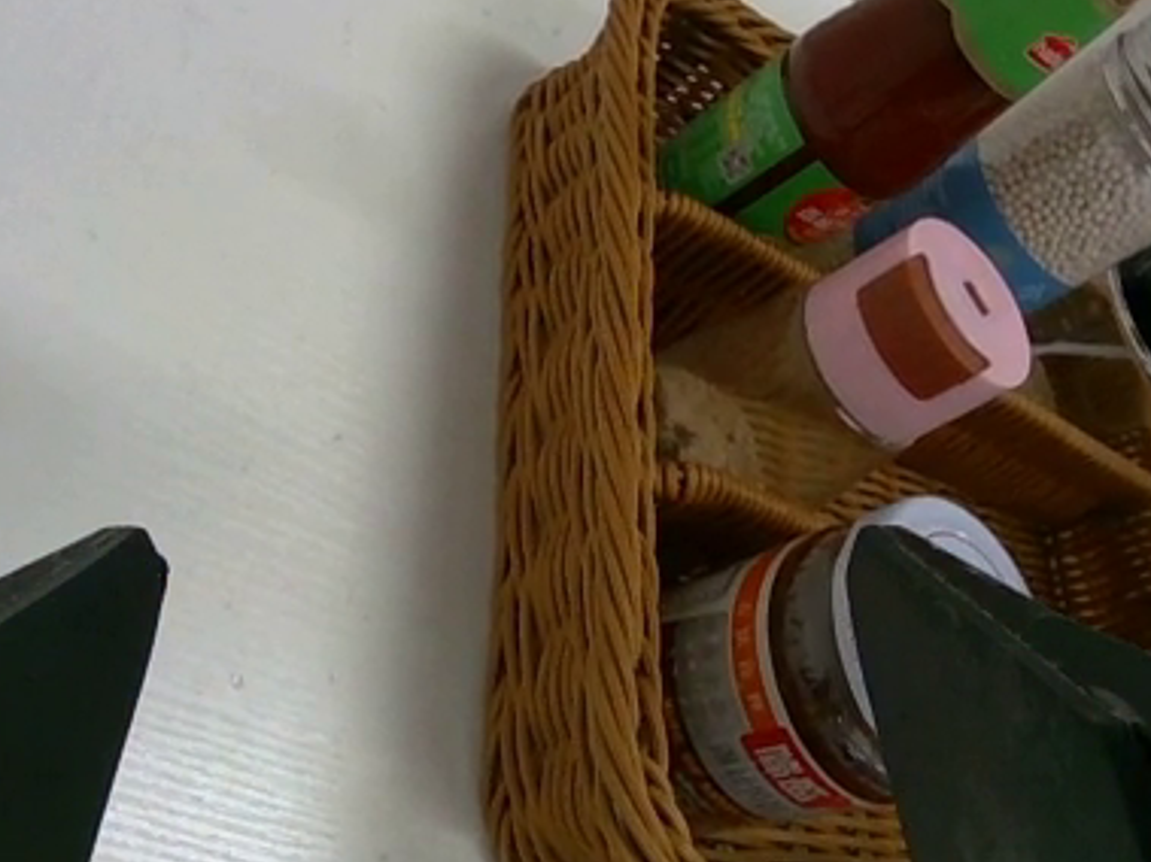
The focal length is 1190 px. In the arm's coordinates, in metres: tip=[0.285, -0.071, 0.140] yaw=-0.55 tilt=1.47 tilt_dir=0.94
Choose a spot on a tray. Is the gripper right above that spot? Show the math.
Tray: pixel (575, 502)
Going straight down, the gripper lands at: (121, 780)
Offset right in the image ~ 0.080 m
Offset up in the image ~ 0.069 m
Image right, in the arm's axes = (cos(yaw), sin(yaw)) = (cos(-0.55), sin(-0.55)) = (0.853, -0.523)
Image up, in the arm's axes = (-sin(yaw), cos(yaw)) = (0.523, 0.853)
Move = offset right * image right + offset up * image up = 0.080 * (0.853, -0.523) + 0.069 * (0.523, 0.853) = (0.104, 0.017) m
Target = tip + move = (0.285, -0.071) + (0.104, 0.017) = (0.389, -0.054) m
Distance to move = sqrt(0.104**2 + 0.017**2) = 0.105 m
Lined up (within 0.02 m)? 0.105 >= 0.02, so no
